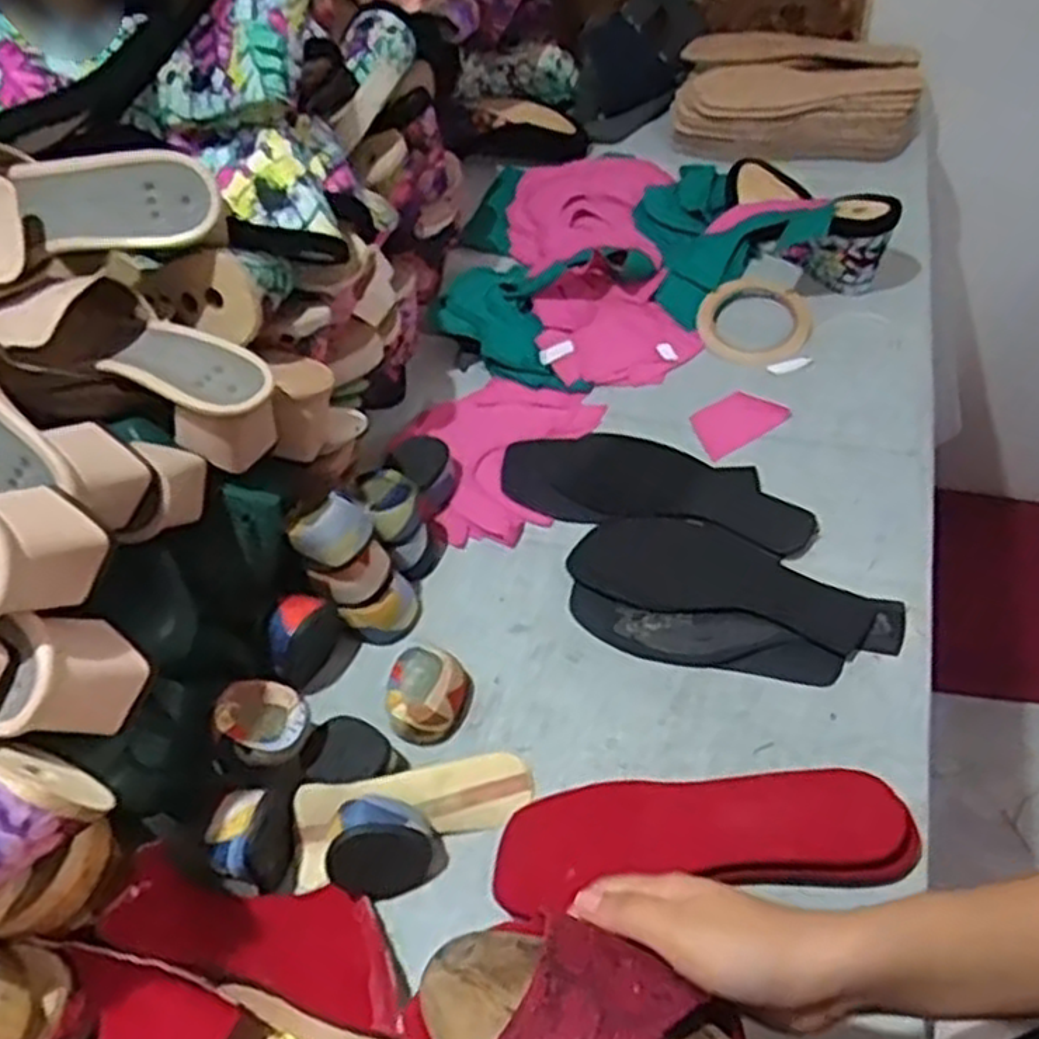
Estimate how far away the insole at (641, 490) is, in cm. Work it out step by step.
Edge pixels: (501, 469), (818, 522)
Physical size ≈ 25.8 cm
Apparent size = √((818 - 501)² + (522 - 469)²) = 321 px
Focal length ≈ 940 px
Depth = focal length · physical size / apparent size = 940 · 25.8 / 321 = 75.6 cm
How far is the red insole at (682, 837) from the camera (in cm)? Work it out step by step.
Edge pixels: (493, 862), (914, 818)
Physical size ≈ 25.4 cm
Apparent size = √((914 - 493)² + (862 - 818)²) = 423 px
Depth = focal length · physical size / apparent size = 940 · 25.4 / 423 = 56.4 cm
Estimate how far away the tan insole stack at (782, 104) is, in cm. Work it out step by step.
Edge pixels: (675, 93), (923, 94)
Physical size ≈ 27.2 cm
Apparent size = √((923 - 675)² + (94 - 93)²) = 248 px
Depth = focal length · physical size / apparent size = 940 · 27.2 / 248 = 103.1 cm
